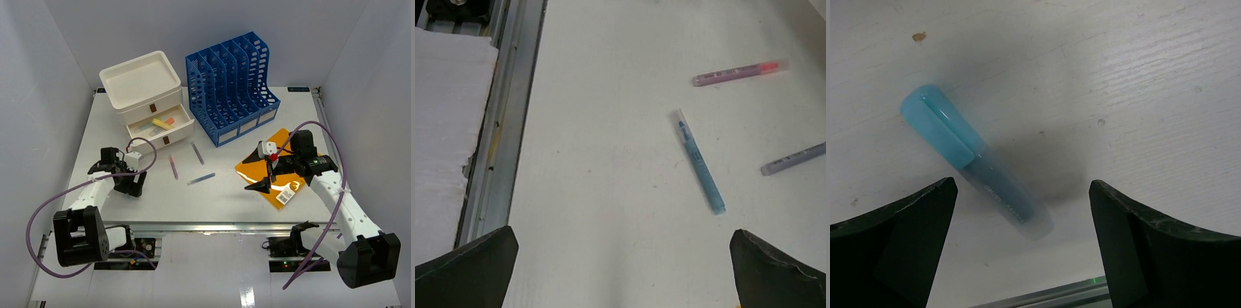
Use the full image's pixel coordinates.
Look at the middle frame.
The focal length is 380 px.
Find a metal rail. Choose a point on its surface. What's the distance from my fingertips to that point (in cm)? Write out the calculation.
Where the fingertips would meet: at (622, 238), depth ≈ 14.9 cm
Metal rail: at (508, 104), depth ≈ 40.9 cm
Forward = object depth − fingertip depth = 40.9 − 14.9 = 26.0 cm
Right of the fingertips ≈ -13.5 cm
Down from the fingertips ≈ -11.7 cm
Distance = √(forward² + right² + down²) = √(26.0² + (-13.5)² + (-11.7)²) = 31.5 cm
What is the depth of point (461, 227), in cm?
34.4
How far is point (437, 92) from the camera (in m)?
0.39
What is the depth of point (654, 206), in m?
0.36
